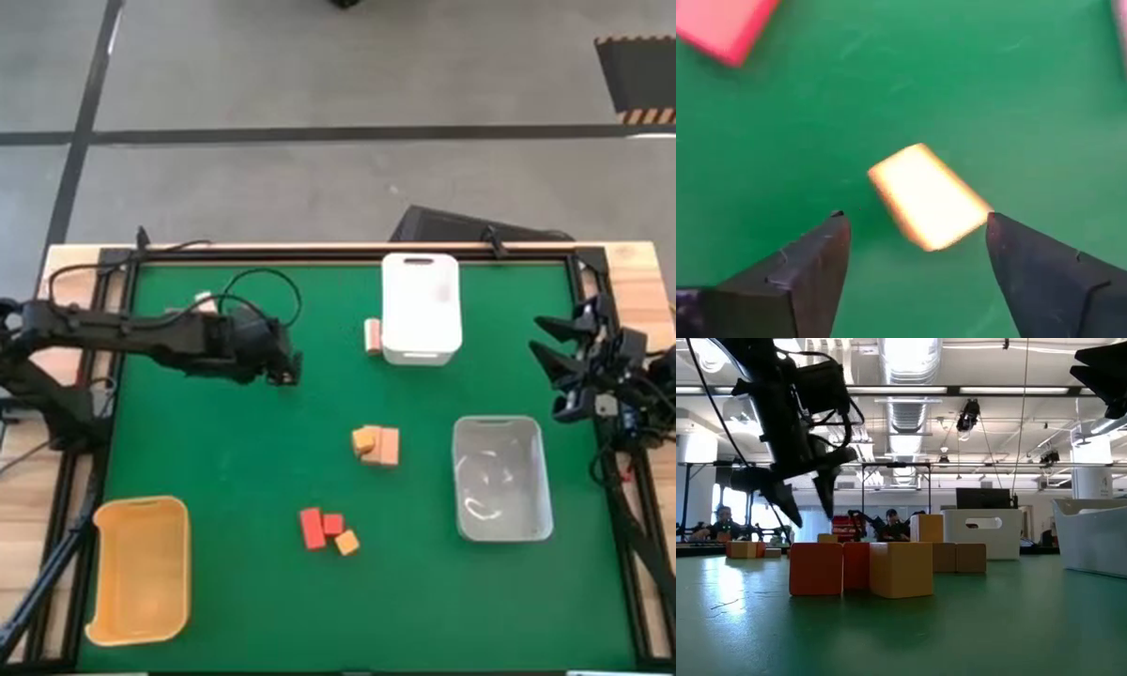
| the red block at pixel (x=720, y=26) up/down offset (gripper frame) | Up 7.2 cm |
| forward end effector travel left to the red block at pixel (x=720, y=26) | 7.1 cm |
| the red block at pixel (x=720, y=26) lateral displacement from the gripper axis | Left 9.7 cm |
